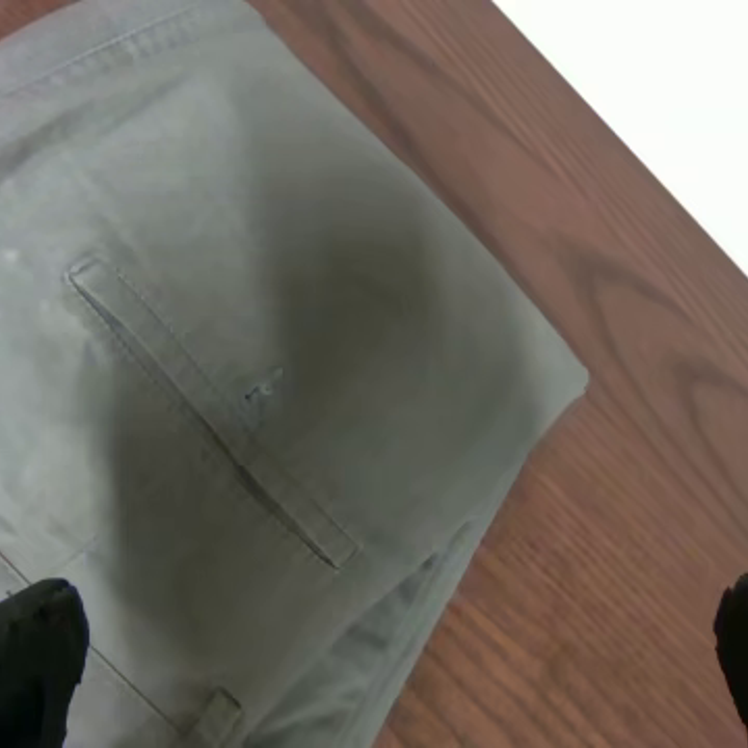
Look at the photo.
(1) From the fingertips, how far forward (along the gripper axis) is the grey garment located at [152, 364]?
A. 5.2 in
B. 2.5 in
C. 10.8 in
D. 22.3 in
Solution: A
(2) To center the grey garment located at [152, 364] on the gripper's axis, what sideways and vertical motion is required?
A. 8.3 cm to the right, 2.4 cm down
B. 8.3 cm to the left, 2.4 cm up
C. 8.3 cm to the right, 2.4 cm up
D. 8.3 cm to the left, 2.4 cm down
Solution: D
